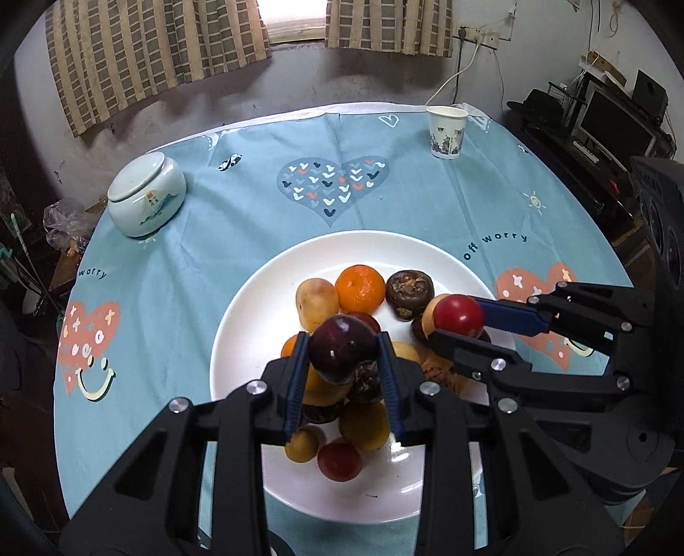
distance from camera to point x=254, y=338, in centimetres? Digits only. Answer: 21.7
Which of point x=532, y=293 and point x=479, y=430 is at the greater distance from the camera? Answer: point x=532, y=293
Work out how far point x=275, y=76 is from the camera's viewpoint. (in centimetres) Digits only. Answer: 74.5
